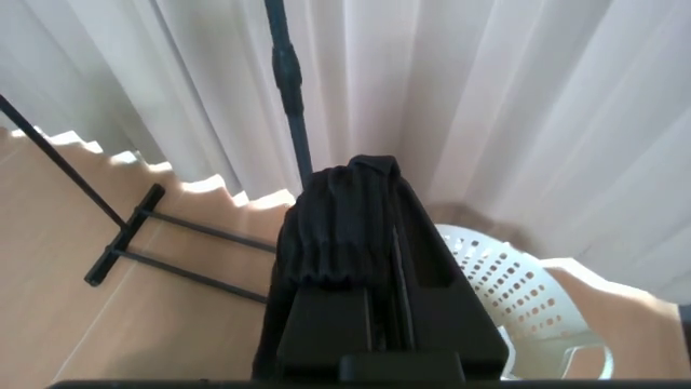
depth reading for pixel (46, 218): 1314 millimetres
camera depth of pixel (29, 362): 1022 millimetres
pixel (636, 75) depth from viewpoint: 559 millimetres
